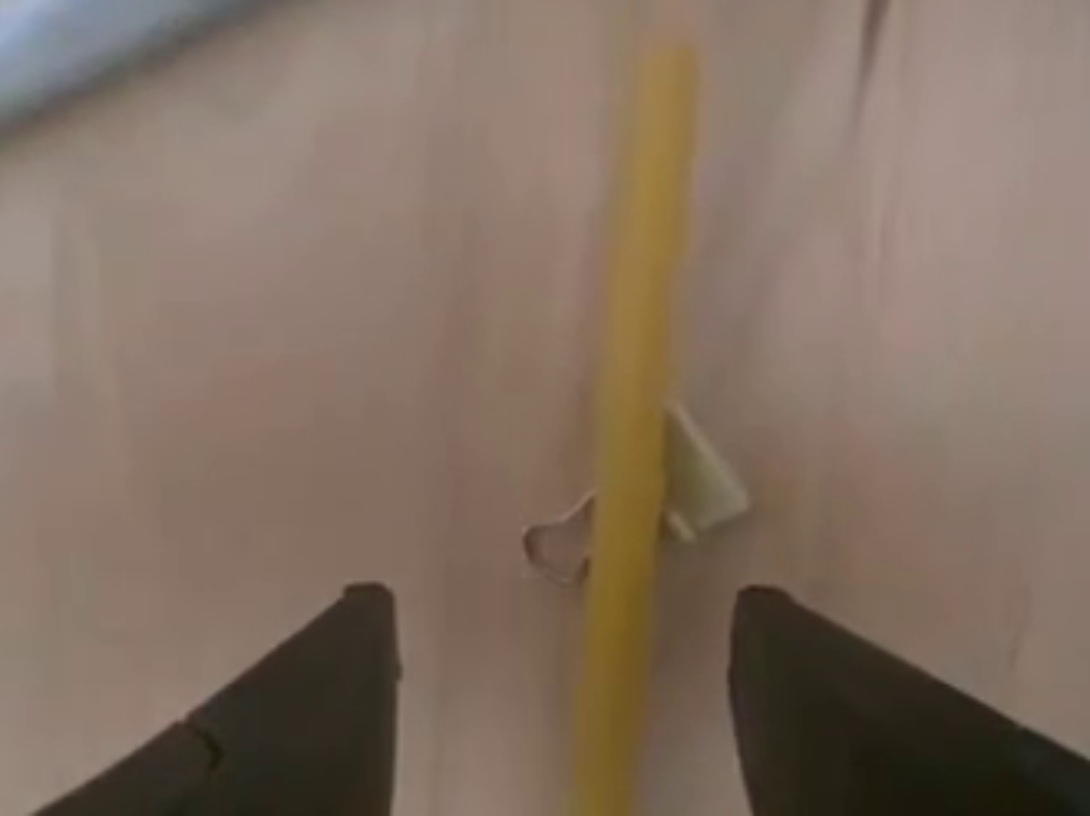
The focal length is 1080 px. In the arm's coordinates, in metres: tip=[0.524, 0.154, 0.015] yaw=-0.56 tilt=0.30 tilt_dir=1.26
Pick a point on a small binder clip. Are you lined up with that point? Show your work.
Small binder clip: pixel (685, 487)
Where the gripper would land: (570, 634)
Offset right in the image ~ 0.013 m
Offset up in the image ~ 0.017 m
Image right, in the arm's axes = (cos(yaw), sin(yaw)) = (cos(-0.56), sin(-0.56)) = (0.847, -0.531)
Image up, in the arm's axes = (-sin(yaw), cos(yaw)) = (0.531, 0.847)
Move = offset right * image right + offset up * image up = 0.013 * (0.847, -0.531) + 0.017 * (0.531, 0.847) = (0.020, 0.007) m
New position = tip + move = (0.524, 0.154) + (0.020, 0.007) = (0.544, 0.161) m
Distance to move = sqrt(0.020**2 + 0.007**2) = 0.021 m
Lined up (within 0.02 m)? 0.021 >= 0.02, so no
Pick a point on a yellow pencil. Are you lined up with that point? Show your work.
Yellow pencil: pixel (635, 388)
Where the gripper would land: (570, 634)
Offset right in the image ~ 0.007 m
Offset up in the image ~ 0.028 m
Image right, in the arm's axes = (cos(yaw), sin(yaw)) = (cos(-0.56), sin(-0.56)) = (0.847, -0.531)
Image up, in the arm's axes = (-sin(yaw), cos(yaw)) = (0.531, 0.847)
Move = offset right * image right + offset up * image up = 0.007 * (0.847, -0.531) + 0.028 * (0.531, 0.847) = (0.021, 0.020) m
New position = tip + move = (0.524, 0.154) + (0.021, 0.020) = (0.545, 0.174) m
Distance to move = sqrt(0.021**2 + 0.020**2) = 0.029 m
Lined up (within 0.02 m)? 0.029 >= 0.02, so no
